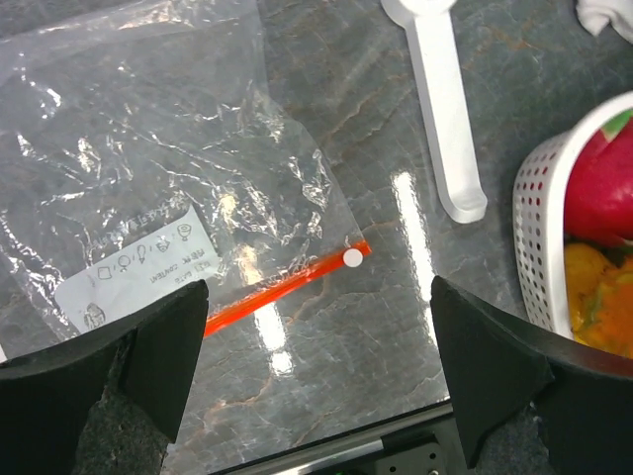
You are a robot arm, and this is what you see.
<question>What's the z-distance of the white basket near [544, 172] from the camera?
[A] 180 mm
[B] 267 mm</question>
<answer>[B] 267 mm</answer>
<question>Gripper needs to go left or right to reach the white basket?
[A] left
[B] right</question>
<answer>[B] right</answer>
